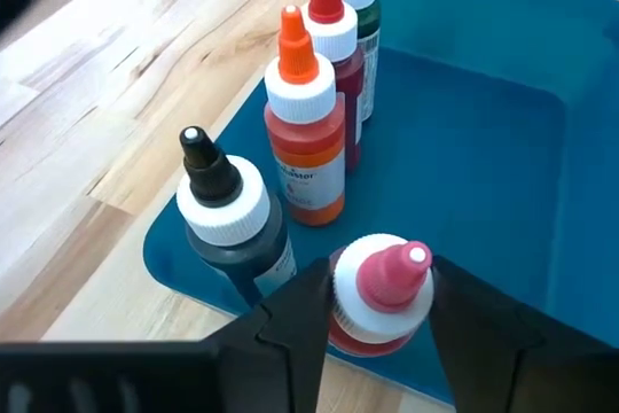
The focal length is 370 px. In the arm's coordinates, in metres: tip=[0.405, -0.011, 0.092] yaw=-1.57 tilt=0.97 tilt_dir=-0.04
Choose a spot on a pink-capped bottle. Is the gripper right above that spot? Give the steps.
Pink-capped bottle: pixel (373, 301)
Spot straight below the gripper: (381, 274)
Error right in the picture ≈ -0.004 m
Error up in the picture ≈ -0.013 m
Picture right, in the arm's axes = (cos(yaw), sin(yaw)) = (cos(-1.57), sin(-1.57)) = (0.001, -1.000)
Picture up, in the arm's axes = (-sin(yaw), cos(yaw)) = (1.000, 0.001)
Move = error right * picture right + error up * picture up = -0.004 * (0.001, -1.000) + (-0.013) * (1.000, 0.001) = (-0.013, 0.004) m
Goal = tip + move = (0.405, -0.011) + (-0.013, 0.004) = (0.392, -0.007) m
Distance to move = sqrt((-0.013)^2 + 0.004^2) = 0.014 m
Lined up (within 0.02 m)? 0.014 < 0.02, so yes
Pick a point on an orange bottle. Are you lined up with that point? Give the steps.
Orange bottle: pixel (308, 137)
Spot straight below the gripper: (381, 274)
Error right in the picture ≈ -0.026 m
Error up in the picture ≈ 0.064 m
Picture right, in the arm's axes = (cos(yaw), sin(yaw)) = (cos(-1.57), sin(-1.57)) = (0.001, -1.000)
Picture up, in the arm's axes = (-sin(yaw), cos(yaw)) = (1.000, 0.001)
Move = error right * picture right + error up * picture up = -0.026 * (0.001, -1.000) + 0.064 * (1.000, 0.001) = (0.064, 0.026) m
Goal = tip + move = (0.405, -0.011) + (0.064, 0.026) = (0.469, 0.015) m
Distance to move = sqrt(0.064^2 + 0.026^2) = 0.069 m
Lined up (within 0.02 m)? 0.069 >= 0.02, so no
